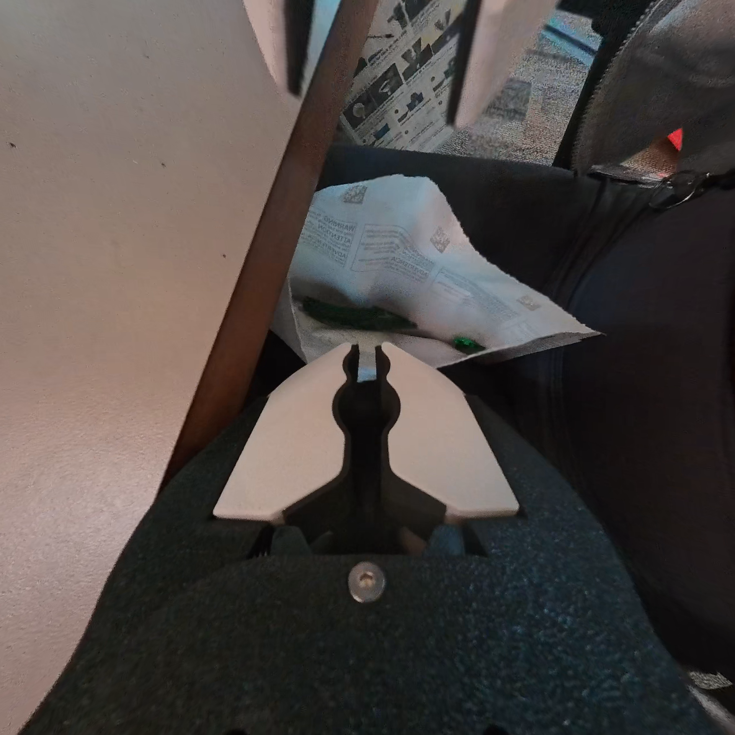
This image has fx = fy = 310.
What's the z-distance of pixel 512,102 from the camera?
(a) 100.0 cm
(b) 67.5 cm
(a)
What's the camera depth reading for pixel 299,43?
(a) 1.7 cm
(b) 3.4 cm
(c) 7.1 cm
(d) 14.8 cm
(c)
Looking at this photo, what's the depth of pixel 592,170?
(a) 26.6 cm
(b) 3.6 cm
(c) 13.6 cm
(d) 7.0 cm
(a)
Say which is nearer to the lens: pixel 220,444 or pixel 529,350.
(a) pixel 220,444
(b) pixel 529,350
(a)
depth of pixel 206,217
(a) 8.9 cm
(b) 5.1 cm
(a)
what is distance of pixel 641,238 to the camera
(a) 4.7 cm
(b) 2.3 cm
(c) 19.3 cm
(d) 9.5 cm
(c)
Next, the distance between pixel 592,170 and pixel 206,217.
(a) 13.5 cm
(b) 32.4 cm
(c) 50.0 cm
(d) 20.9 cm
(b)
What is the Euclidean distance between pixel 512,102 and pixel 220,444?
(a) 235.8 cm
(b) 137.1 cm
(b)
